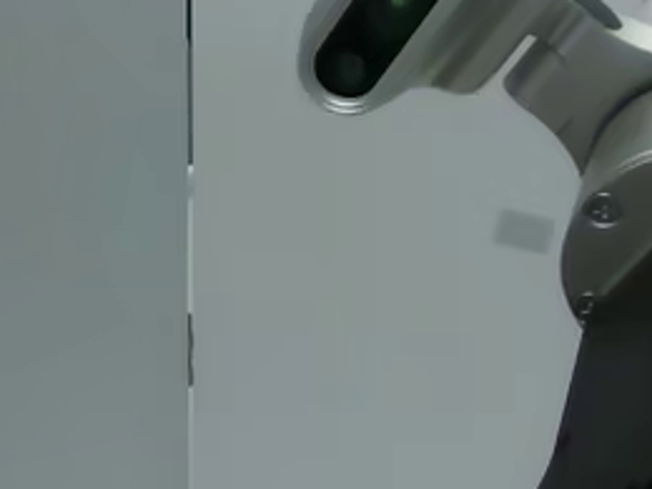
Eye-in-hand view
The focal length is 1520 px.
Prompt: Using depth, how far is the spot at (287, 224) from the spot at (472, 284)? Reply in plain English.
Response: It comes to 115 millimeters.

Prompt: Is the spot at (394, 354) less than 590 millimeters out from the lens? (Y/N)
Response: N.

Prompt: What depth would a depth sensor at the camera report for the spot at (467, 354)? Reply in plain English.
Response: 893 millimeters or so.

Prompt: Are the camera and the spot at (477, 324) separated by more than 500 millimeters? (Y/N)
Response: Y.

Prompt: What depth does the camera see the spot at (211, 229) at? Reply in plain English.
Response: 932 millimeters.

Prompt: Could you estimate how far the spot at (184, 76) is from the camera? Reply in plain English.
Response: Close to 926 millimeters.

